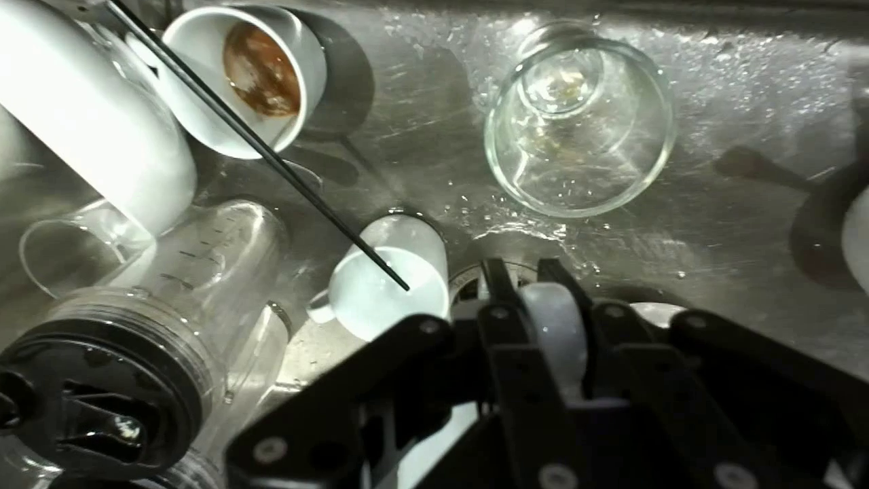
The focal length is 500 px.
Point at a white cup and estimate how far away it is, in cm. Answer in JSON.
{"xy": [363, 299], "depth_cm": 36.3}
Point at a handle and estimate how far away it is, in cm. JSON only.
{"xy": [321, 313], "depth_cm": 37.8}
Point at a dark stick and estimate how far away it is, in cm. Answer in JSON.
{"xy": [146, 36], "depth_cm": 27.3}
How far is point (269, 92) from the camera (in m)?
0.347
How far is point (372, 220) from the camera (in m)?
0.409
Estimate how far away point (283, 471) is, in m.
0.079
